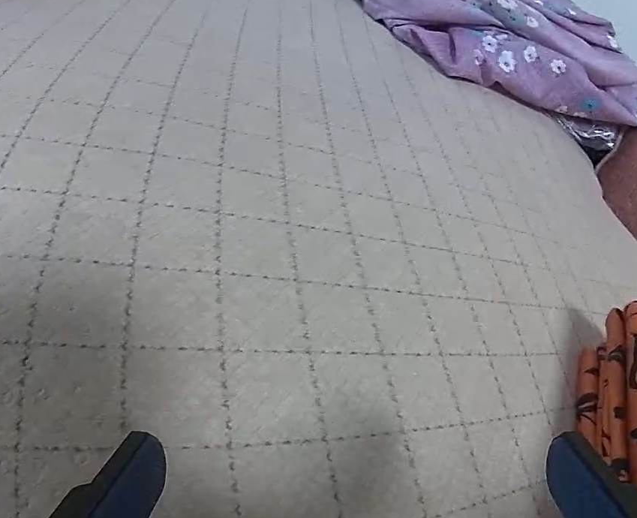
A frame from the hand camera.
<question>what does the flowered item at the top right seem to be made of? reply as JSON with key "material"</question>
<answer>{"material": "fabric"}</answer>
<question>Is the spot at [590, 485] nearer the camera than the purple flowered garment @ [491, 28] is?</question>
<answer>yes</answer>
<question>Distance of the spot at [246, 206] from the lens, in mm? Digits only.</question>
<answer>215</answer>
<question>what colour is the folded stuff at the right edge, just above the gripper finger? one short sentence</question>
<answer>It's orange with black markings.</answer>
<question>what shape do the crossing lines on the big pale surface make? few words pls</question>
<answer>a grid of rough squares</answer>
